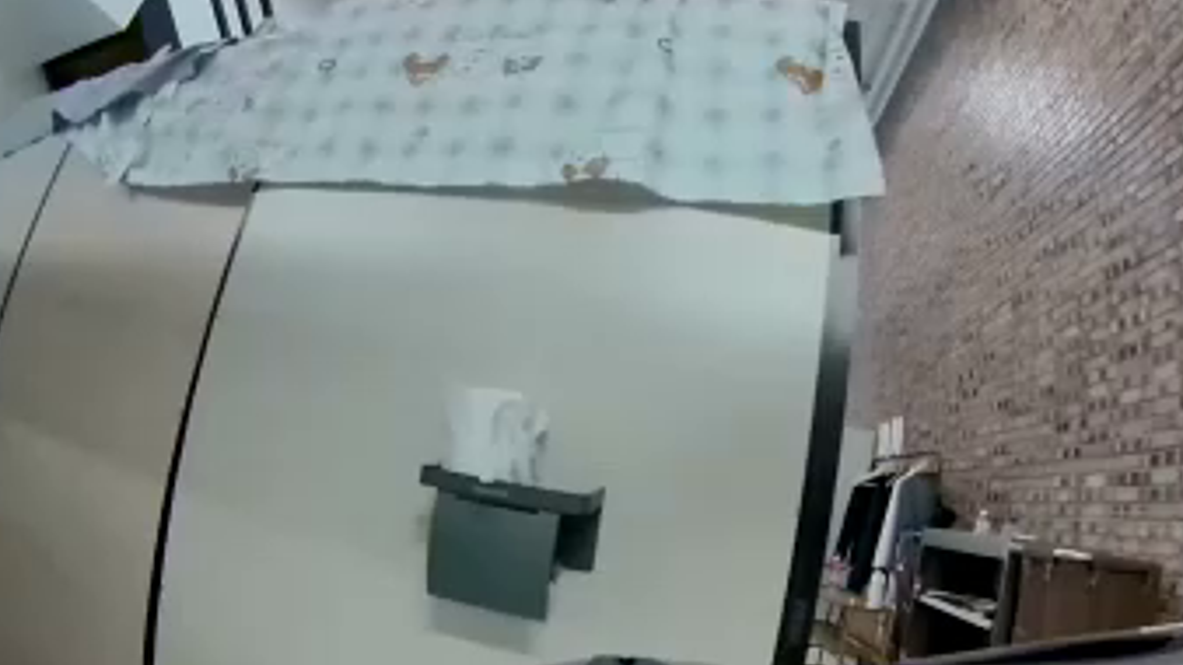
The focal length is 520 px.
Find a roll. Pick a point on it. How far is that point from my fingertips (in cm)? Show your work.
Where the fingertips would meet: at (657, 640), depth: about 11.0 cm
Roll: at (505, 435), depth: about 54.6 cm
Ahead = object depth - fingertip depth = 54.6 - 11.0 = 43.6 cm
Right of the fingertips: about -13.0 cm
Down from the fingertips: about -1.3 cm
Total distance = sqrt(ahead^2 + right^2 + down^2) = sqrt(43.6^2 + (-13.0)^2 + (-1.3)^2) = 45.5 cm
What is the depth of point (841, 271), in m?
0.609
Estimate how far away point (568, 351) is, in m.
0.627
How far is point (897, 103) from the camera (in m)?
4.395
